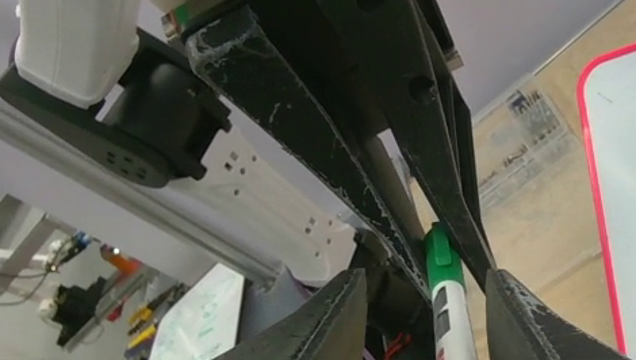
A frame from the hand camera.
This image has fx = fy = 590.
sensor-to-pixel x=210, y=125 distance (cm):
49.0
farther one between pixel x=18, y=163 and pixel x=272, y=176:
pixel x=18, y=163
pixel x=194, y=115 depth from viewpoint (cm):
47.4
